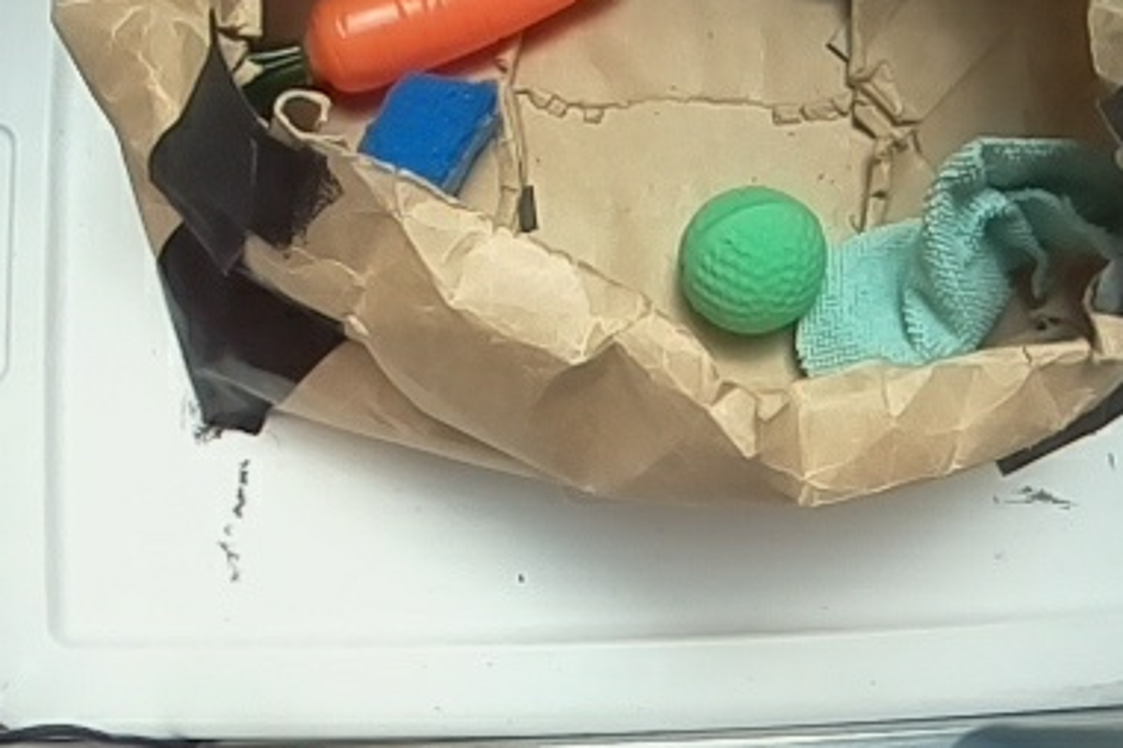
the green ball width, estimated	4.1 cm.
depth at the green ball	26.7 cm.
